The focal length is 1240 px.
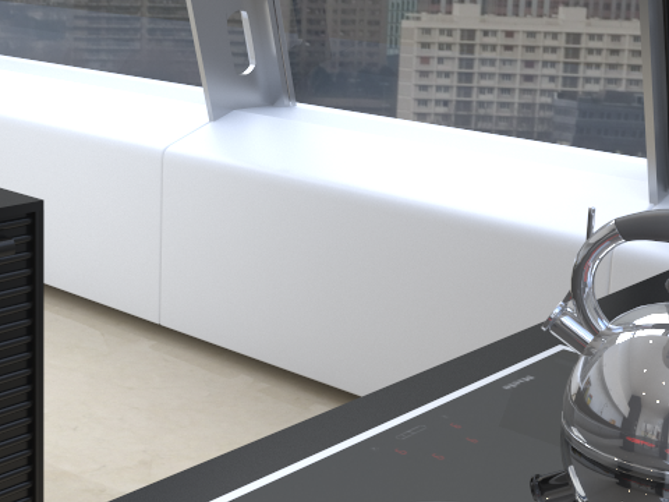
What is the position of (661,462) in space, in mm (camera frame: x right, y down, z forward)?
(298, 191, 1178)

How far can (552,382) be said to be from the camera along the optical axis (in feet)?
4.60

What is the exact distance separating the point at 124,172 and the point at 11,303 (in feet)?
6.17

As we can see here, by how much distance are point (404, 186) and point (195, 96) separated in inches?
48.2

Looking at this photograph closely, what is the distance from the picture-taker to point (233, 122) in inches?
156

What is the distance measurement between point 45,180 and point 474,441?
10.8 ft

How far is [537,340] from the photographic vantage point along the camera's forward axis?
154 cm

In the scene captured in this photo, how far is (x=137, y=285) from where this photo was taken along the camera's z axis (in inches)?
160

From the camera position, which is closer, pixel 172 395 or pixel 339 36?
pixel 172 395

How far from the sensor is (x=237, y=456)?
1175 mm

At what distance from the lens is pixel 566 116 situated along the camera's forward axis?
3.49m

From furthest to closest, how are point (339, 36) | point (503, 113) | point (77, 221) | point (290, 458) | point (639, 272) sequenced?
1. point (77, 221)
2. point (339, 36)
3. point (503, 113)
4. point (639, 272)
5. point (290, 458)

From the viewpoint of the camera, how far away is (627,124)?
338cm

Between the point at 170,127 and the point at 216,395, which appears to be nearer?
the point at 216,395

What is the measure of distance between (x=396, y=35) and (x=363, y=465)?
272 cm

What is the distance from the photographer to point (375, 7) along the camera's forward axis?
3.75 meters

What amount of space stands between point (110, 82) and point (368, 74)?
118 centimetres

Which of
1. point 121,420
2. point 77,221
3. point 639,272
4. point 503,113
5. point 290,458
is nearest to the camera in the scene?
point 290,458

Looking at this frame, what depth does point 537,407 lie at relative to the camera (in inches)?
52.3

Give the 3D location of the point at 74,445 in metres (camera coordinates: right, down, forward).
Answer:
(-0.67, 0.50, 3.22)

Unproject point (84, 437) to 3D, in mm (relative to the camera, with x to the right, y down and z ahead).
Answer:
(-660, 488, 3274)

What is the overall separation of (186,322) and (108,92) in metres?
0.99

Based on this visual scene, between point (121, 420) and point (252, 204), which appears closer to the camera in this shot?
point (121, 420)
